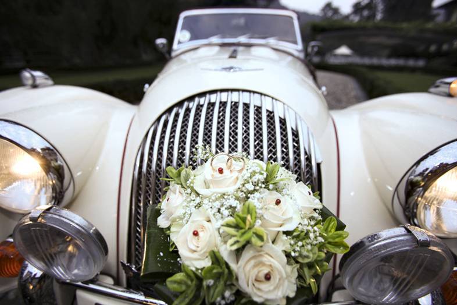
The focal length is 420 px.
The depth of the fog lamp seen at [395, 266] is 57.4 centimeters.
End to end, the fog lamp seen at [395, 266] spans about 15.2 centimeters.
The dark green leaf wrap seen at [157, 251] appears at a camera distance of 57.2 centimeters.
